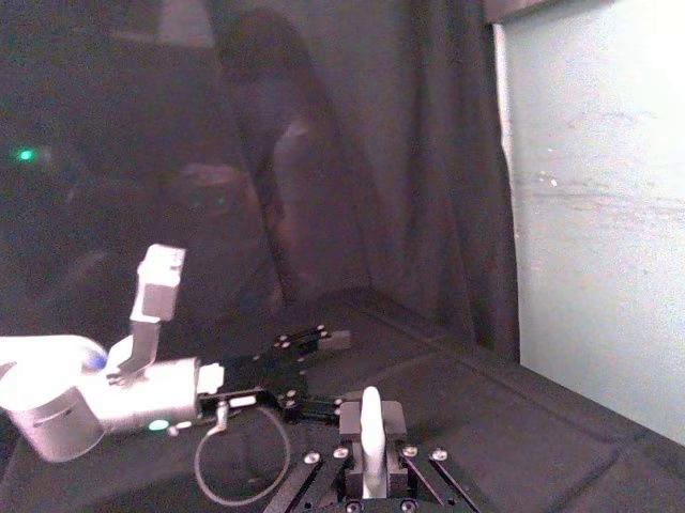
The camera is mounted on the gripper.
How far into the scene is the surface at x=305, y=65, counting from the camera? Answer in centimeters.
77.3 cm from the camera.
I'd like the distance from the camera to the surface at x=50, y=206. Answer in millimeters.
Somewhere near 699 mm.
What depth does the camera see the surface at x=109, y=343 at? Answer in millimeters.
Its depth is about 793 mm.
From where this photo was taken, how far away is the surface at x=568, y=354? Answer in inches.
Roughly 33.1 in from the viewpoint.
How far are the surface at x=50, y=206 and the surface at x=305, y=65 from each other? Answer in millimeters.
They're about 504 mm apart.
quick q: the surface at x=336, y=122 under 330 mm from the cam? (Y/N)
N
